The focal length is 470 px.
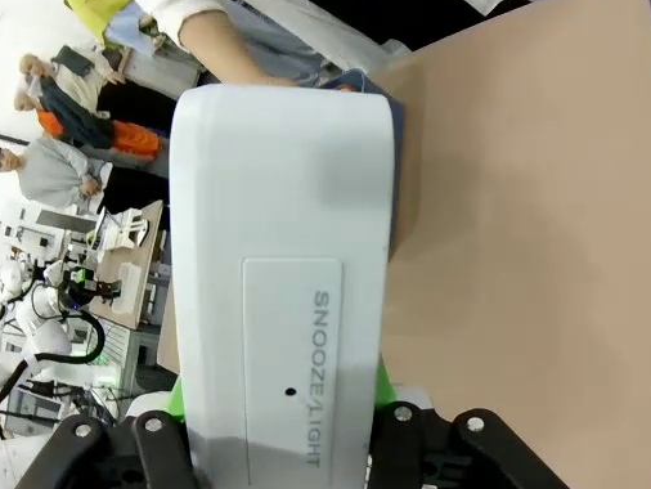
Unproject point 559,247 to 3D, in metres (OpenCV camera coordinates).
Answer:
(0.278, 0.005, 0.513)

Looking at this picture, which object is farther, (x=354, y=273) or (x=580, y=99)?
(x=580, y=99)

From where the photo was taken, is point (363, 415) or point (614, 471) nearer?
point (363, 415)

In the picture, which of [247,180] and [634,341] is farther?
[634,341]

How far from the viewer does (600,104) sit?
0.48 metres

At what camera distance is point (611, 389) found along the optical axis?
0.41m

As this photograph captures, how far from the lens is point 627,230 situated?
0.42 meters

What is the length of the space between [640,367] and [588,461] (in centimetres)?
11.4

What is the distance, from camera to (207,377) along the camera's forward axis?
98mm

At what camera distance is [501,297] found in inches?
23.29

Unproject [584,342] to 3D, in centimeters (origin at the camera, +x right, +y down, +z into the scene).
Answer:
(28.5, 10.9, 45.6)

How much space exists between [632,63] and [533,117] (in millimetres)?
167

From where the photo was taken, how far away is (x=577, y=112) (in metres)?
0.51

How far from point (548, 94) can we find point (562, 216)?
0.560 feet

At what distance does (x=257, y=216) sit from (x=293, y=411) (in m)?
0.04

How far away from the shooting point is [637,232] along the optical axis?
41.2 centimetres

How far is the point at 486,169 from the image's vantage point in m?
0.65

